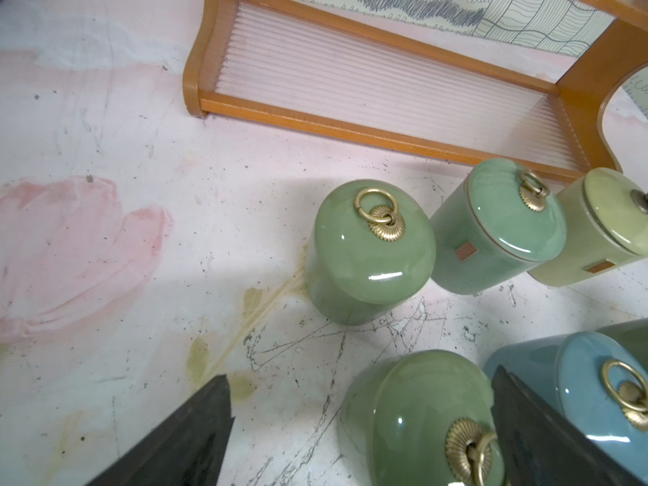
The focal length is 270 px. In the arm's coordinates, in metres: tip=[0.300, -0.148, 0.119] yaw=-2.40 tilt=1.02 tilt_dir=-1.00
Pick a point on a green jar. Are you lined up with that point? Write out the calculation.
Green jar: pixel (418, 400)
Where the gripper would land if it went straight down: (321, 399)
Error right in the picture ≈ 0.032 m
Error up in the picture ≈ -0.002 m
Picture right, in the arm's axes = (cos(yaw), sin(yaw)) = (cos(-2.40), sin(-2.40)) = (-0.737, -0.675)
Picture up, in the arm's axes = (-sin(yaw), cos(yaw)) = (0.675, -0.737)
Move = error right × picture right + error up × picture up = 0.032 × (-0.737, -0.675) + (-0.002) × (0.675, -0.737) = (-0.025, -0.020) m
Goal = tip + move = (0.300, -0.148) + (-0.025, -0.020) = (0.275, -0.168) m
Length of the move = √((-0.025)² + (-0.020)²) = 0.032 m
Lined up (within 0.02 m)? 0.032 ≥ 0.02, so no
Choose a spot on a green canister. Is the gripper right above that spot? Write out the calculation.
Green canister: pixel (373, 247)
Where the gripper would land if it went straight down: (321, 399)
Error right in the picture ≈ 0.010 m
Error up in the picture ≈ 0.064 m
Picture right, in the arm's axes = (cos(yaw), sin(yaw)) = (cos(-2.40), sin(-2.40)) = (-0.737, -0.675)
Picture up, in the arm's axes = (-sin(yaw), cos(yaw)) = (0.675, -0.737)
Move = error right × picture right + error up × picture up = 0.010 × (-0.737, -0.675) + 0.064 × (0.675, -0.737) = (0.036, -0.054) m
Goal = tip + move = (0.300, -0.148) + (0.036, -0.054) = (0.336, -0.202) m
Length of the move = √(0.036² + (-0.054)²) = 0.065 m
Lined up (within 0.02 m)? 0.065 ≥ 0.02, so no
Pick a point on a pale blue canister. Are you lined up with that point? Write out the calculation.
Pale blue canister: pixel (616, 407)
Where the gripper would land if it went straight down: (321, 399)
Error right in the picture ≈ 0.140 m
Error up in the picture ≈ -0.005 m
Picture right, in the arm's axes = (cos(yaw), sin(yaw)) = (cos(-2.40), sin(-2.40)) = (-0.737, -0.675)
Picture up, in the arm's axes = (-sin(yaw), cos(yaw)) = (0.675, -0.737)
Move = error right × picture right + error up × picture up = 0.140 × (-0.737, -0.675) + (-0.005) × (0.675, -0.737) = (-0.107, -0.091) m
Goal = tip + move = (0.300, -0.148) + (-0.107, -0.091) = (0.193, -0.239) m
Length of the move = √((-0.107)² + (-0.091)²) = 0.140 m
Lined up (within 0.02 m)? 0.140 ≥ 0.02, so no
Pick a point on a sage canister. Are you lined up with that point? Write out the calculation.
Sage canister: pixel (499, 223)
Where the gripper would land if it went straight down: (321, 399)
Error right in the picture ≈ 0.095 m
Error up in the picture ≈ 0.091 m
Picture right, in the arm's axes = (cos(yaw), sin(yaw)) = (cos(-2.40), sin(-2.40)) = (-0.737, -0.675)
Picture up, in the arm's axes = (-sin(yaw), cos(yaw)) = (0.675, -0.737)
Move = error right × picture right + error up × picture up = 0.095 × (-0.737, -0.675) + 0.091 × (0.675, -0.737) = (-0.009, -0.131) m
Goal = tip + move = (0.300, -0.148) + (-0.009, -0.131) = (0.291, -0.279) m
Length of the move = √((-0.009)² + (-0.131)²) = 0.131 m
Lined up (within 0.02 m)? 0.131 ≥ 0.02, so no
